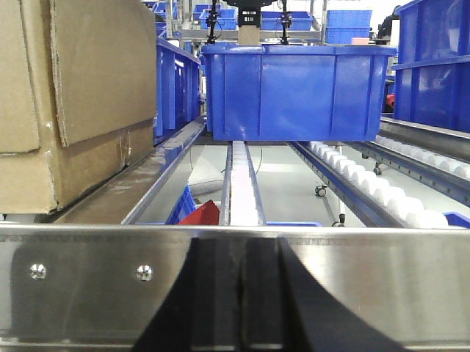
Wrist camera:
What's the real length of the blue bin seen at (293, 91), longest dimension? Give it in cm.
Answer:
32.1cm
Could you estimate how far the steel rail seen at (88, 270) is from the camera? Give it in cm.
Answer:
20.8cm
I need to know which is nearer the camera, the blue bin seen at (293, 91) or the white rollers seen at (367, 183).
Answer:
the white rollers
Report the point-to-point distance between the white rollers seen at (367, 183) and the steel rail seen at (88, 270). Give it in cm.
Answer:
32.3cm
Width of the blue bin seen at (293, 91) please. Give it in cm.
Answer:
17.1cm
